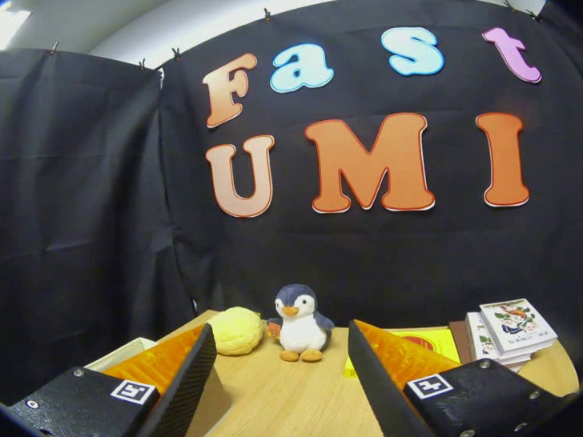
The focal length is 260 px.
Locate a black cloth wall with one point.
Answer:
(37, 201)

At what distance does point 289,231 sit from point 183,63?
1.052 meters

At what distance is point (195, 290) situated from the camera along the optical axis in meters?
1.053

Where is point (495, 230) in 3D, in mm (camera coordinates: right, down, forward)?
(589, 39, 589)

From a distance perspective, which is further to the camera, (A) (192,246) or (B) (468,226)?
(A) (192,246)

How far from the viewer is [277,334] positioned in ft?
1.968

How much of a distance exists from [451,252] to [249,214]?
2.201ft

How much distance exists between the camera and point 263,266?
913 mm

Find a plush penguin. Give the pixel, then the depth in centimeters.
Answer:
(302, 322), 57.0 centimeters

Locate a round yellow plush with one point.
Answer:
(236,331)

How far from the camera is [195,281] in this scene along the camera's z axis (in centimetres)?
105.1

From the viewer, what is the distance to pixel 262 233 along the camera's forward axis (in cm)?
89.6

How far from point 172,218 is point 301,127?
69.6 cm

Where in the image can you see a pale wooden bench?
[285,418]

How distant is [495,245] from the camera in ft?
1.937

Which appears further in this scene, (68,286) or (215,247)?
(215,247)

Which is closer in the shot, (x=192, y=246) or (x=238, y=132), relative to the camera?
(x=238, y=132)

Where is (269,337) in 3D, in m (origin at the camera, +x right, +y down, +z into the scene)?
(-0.058, 0.383, 0.666)

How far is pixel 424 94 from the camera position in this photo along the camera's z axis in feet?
2.063

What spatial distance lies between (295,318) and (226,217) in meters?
0.538

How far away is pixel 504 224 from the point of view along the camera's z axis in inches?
22.64
